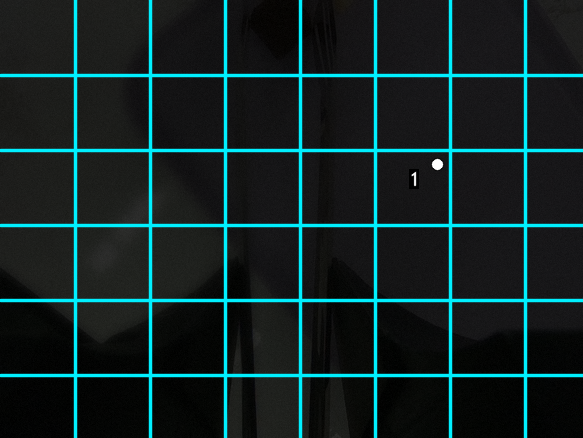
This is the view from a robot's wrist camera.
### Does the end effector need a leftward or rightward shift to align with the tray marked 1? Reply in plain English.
To reach the tray marked 1, the hand has to go right.

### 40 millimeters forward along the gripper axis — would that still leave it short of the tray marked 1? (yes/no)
yes

